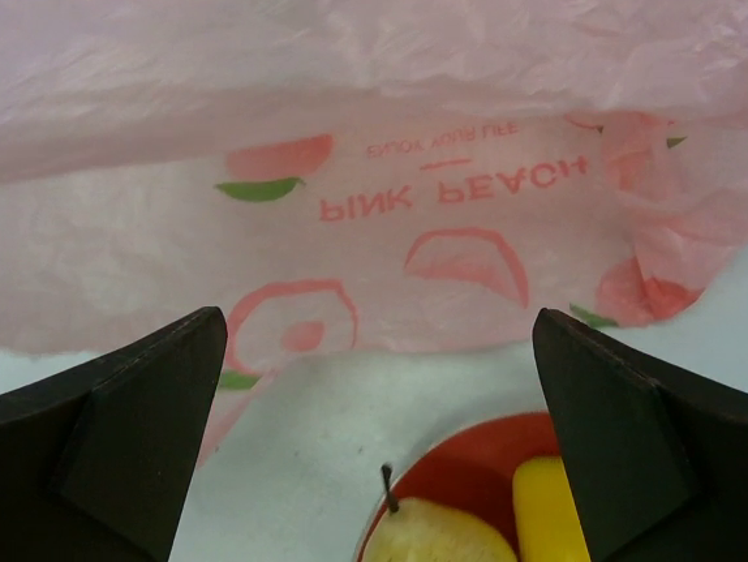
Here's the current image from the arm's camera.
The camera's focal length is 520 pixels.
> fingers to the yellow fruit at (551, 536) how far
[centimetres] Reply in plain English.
The straight-line distance between the gripper tips and the yellow fruit at (551, 536) is 15.9 cm.
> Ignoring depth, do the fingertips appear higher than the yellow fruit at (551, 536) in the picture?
Yes.
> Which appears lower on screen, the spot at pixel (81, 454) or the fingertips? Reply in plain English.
The spot at pixel (81, 454) is lower in the picture.
